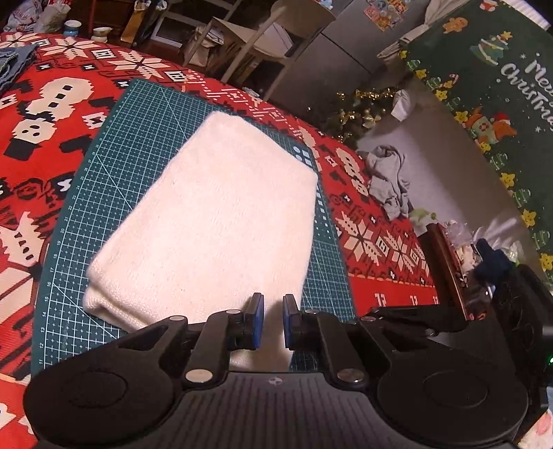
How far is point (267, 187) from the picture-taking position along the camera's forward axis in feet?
0.675

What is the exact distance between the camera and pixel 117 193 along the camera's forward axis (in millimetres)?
177

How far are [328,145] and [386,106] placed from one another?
120.3 cm

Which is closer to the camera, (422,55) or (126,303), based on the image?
(126,303)

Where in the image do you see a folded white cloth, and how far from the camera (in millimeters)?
(214, 221), 161 millimeters

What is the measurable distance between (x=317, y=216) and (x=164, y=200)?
21.6 cm

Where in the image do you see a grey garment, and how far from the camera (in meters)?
[386,179], 0.486 meters

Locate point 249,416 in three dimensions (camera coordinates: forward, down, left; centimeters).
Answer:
(4.7, 3.8, 0.6)

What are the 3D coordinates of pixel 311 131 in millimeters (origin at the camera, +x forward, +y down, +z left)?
(470, -216, -70)

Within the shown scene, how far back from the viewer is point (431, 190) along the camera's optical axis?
113.3cm

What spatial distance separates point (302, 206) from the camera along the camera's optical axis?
0.228 metres

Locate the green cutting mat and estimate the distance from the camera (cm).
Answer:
(138, 137), 21.4 cm

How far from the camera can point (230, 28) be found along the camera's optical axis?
83.0 centimetres

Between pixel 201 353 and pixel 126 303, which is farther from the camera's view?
pixel 126 303

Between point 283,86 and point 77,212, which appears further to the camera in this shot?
point 283,86

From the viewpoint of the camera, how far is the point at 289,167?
0.242 metres

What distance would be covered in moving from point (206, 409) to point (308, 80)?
1828 millimetres

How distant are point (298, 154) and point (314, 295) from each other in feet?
0.733

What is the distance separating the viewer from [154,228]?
0.438 feet

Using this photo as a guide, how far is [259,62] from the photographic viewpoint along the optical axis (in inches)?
55.53
